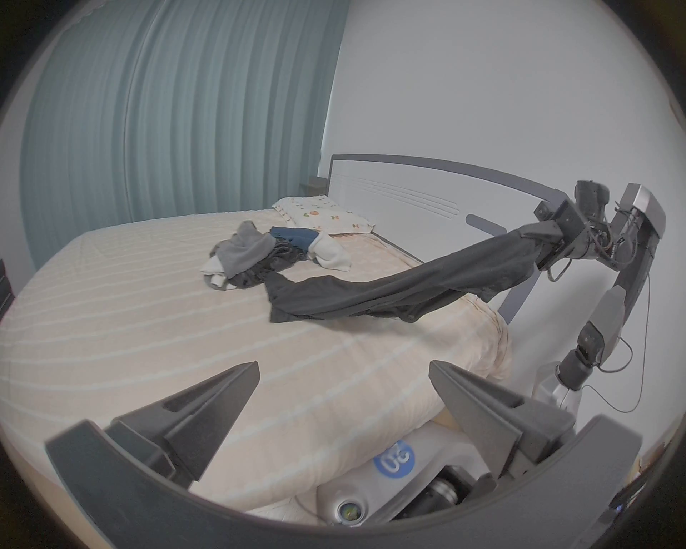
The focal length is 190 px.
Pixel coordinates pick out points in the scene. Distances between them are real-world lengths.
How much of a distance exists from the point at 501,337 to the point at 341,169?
1333mm

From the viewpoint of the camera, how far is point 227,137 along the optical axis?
3.632ft

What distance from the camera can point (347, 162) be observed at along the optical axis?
1.16 metres

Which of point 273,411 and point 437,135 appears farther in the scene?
point 437,135

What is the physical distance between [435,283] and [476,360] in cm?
34.5

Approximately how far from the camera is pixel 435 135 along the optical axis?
1.997 feet

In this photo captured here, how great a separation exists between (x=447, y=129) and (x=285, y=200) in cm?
106.2

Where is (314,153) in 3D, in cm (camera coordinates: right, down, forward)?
(-26.6, -114.3, 155.3)

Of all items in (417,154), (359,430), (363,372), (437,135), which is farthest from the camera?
(417,154)

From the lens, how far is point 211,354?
298mm

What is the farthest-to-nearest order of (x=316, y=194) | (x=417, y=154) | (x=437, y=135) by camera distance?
(x=316, y=194) > (x=417, y=154) > (x=437, y=135)

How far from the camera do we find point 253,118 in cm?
112.1

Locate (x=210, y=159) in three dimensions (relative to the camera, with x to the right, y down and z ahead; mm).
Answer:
(-1047, -911, 1134)

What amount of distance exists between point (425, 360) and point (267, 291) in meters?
0.43

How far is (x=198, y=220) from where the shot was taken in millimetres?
936

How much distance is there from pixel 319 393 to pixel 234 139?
1.75 m

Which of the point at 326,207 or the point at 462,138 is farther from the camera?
the point at 326,207

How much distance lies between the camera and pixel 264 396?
0.846 ft

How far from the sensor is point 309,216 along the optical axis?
90.6cm

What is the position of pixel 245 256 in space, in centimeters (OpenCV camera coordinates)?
(-26.4, -4.8, 46.9)

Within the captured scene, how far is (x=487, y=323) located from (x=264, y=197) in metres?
1.80

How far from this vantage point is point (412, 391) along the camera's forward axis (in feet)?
0.99
